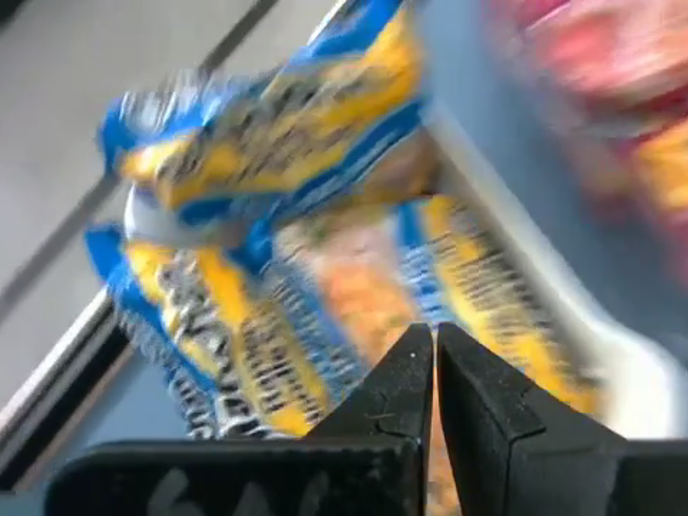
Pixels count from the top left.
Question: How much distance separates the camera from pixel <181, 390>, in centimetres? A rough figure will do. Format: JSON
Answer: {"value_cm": 15}

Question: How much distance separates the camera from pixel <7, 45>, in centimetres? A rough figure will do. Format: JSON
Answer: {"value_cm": 189}

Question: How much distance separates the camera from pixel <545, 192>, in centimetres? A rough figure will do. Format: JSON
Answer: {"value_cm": 23}

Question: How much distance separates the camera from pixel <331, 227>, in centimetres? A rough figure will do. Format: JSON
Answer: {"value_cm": 19}

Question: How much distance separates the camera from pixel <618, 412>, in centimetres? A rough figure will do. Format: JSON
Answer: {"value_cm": 14}

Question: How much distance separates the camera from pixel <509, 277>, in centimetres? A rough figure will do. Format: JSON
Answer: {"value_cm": 18}

